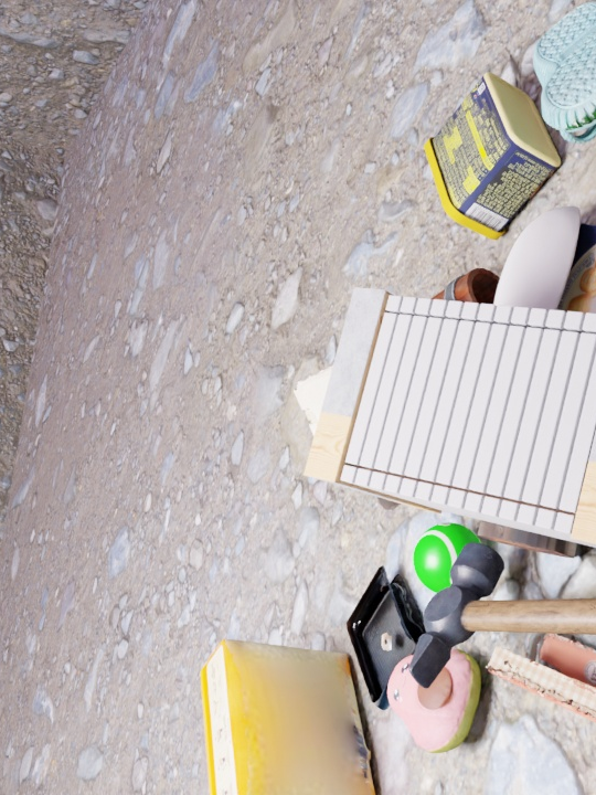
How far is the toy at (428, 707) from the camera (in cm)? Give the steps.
Edge pixels: (452, 651), (451, 749)
Real span: about 8.7 cm
Apparent span = sqrt((452 - 451)^2 + (749 - 651)^2) = 98 px
Focal length: about 1010 px
Depth = focal length * real span / apparent span = 1010 * 8.7 / 98 = 89.7 cm
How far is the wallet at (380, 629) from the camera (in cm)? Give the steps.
Edge pixels: (380, 567), (385, 708)
Real span: about 13.9 cm
Apparent span = sqrt((385 - 380)^2 + (708 - 567)^2) = 141 px
Depth = focal length * real span / apparent span = 1010 * 13.9 / 141 = 99.6 cm
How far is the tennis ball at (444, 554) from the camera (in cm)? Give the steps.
Edge pixels: (462, 524), (422, 584)
Real span: about 6.5 cm
Apparent span = sqrt((462 - 422)^2 + (584 - 524)^2) = 72 px
Depth = focal length * real span / apparent span = 1010 * 6.5 / 72 = 91.2 cm
